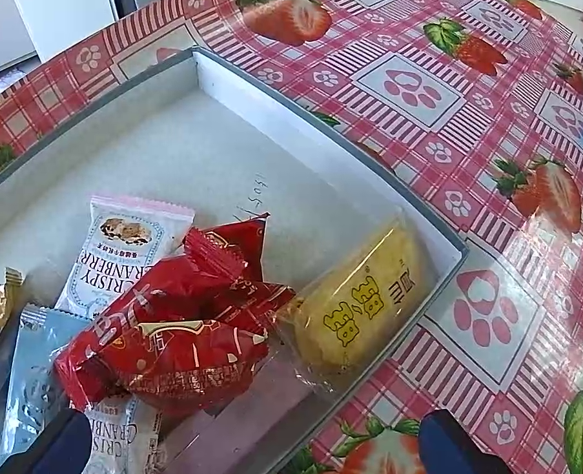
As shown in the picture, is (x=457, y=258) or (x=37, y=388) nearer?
(x=37, y=388)

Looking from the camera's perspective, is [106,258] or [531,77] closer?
[106,258]

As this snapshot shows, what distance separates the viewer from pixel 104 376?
0.131 meters

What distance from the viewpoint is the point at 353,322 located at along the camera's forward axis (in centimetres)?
16.5

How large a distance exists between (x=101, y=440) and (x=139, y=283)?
67 mm

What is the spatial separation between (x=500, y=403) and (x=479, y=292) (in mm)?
63

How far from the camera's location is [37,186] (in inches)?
7.82

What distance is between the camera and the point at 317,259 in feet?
0.672

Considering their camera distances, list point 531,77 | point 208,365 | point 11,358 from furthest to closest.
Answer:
point 531,77, point 11,358, point 208,365

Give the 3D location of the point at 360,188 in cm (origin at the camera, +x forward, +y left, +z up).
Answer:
(21.5, -3.8, 2.7)

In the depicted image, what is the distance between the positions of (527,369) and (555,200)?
135 mm

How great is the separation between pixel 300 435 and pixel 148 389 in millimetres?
66

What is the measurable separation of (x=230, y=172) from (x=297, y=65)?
0.387 ft

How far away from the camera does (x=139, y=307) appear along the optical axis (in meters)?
0.141

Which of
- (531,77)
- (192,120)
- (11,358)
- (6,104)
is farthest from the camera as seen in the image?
(531,77)

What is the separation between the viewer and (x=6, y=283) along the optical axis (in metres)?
0.155

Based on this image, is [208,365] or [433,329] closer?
[208,365]

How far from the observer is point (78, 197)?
0.213 metres

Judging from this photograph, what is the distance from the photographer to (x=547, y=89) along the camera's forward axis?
1.074 feet

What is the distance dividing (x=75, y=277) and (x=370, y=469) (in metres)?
0.167

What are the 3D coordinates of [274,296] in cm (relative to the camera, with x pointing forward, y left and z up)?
(16.3, 0.7, -2.5)

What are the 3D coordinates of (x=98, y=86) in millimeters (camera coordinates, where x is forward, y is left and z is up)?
(233, 126, 106)

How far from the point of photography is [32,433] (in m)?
0.132
